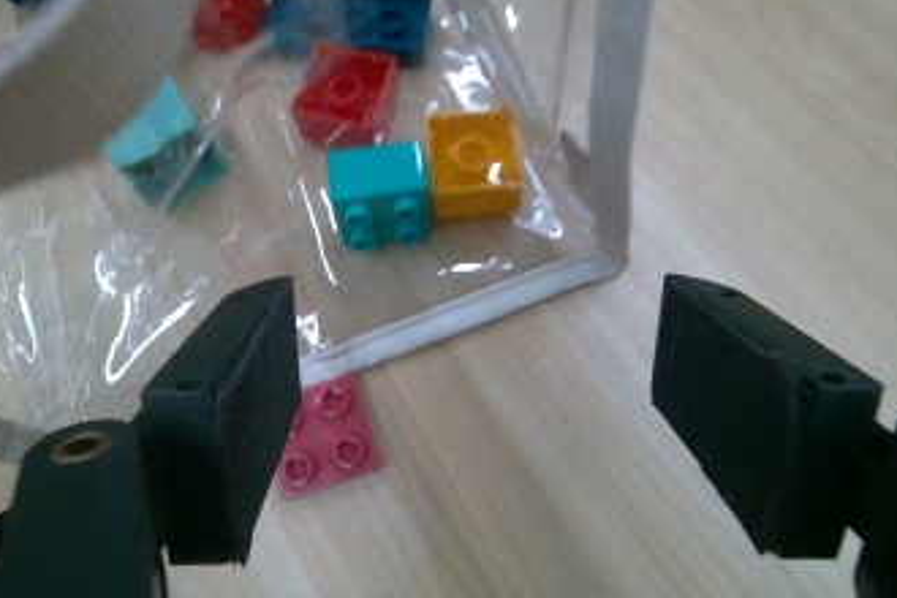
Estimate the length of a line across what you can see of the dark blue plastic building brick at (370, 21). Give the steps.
Actual span: about 6.6 cm
Edges: (267, 14), (427, 26)
Apparent span = sqrt((427 - 267)^2 + (26 - 14)^2) = 160 px
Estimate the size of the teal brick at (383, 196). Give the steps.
Actual span: about 3.0 cm
Edges: (334, 202), (428, 191)
Apparent span = sqrt((428 - 334)^2 + (202 - 191)^2) = 95 px
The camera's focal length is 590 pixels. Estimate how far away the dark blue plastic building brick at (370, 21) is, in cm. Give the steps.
Depth = focal length * actual span / apparent span = 590 * 6.6 / 160 = 24.3 cm
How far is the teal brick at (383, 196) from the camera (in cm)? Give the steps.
Depth = focal length * actual span / apparent span = 590 * 3.0 / 95 = 18.6 cm
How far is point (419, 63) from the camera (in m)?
0.24
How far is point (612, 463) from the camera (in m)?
0.19
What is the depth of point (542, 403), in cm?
19.7
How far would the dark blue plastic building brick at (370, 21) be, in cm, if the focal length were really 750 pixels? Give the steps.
Depth = focal length * actual span / apparent span = 750 * 6.6 / 160 = 30.9 cm
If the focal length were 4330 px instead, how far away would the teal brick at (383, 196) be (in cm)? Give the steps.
Depth = focal length * actual span / apparent span = 4330 * 3.0 / 95 = 136.7 cm
